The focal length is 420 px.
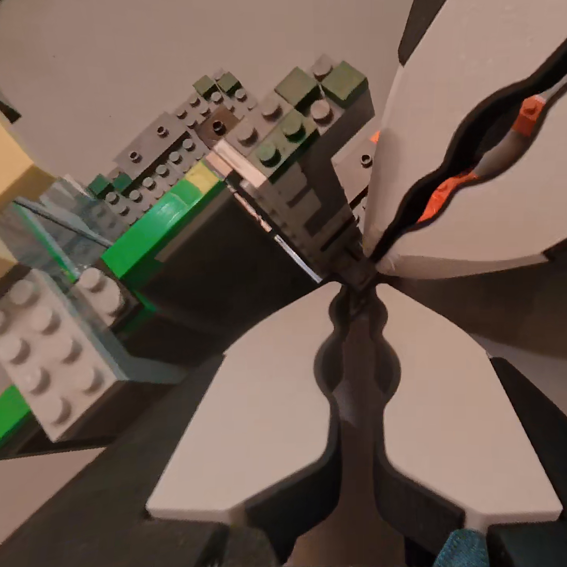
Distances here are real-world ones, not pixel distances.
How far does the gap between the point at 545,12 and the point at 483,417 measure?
0.081 metres

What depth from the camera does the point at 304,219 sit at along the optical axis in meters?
0.115

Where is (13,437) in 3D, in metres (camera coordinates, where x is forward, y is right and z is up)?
(0.103, -0.057, -0.035)

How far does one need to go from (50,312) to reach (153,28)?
0.647 ft

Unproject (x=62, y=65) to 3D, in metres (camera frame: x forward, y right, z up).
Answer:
(0.250, -0.106, 0.109)

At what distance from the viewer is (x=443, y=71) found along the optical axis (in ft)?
0.316

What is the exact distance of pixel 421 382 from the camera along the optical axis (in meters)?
0.082

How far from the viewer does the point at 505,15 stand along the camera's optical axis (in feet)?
0.276

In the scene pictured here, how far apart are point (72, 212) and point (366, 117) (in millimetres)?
104

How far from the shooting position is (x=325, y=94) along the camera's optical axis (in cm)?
10.0

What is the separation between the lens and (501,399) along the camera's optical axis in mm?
75

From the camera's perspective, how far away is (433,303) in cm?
14.9

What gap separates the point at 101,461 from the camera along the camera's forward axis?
0.244 feet

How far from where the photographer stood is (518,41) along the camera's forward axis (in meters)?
0.083

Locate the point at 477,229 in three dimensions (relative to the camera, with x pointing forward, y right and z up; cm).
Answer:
(9.9, 5.0, 1.3)
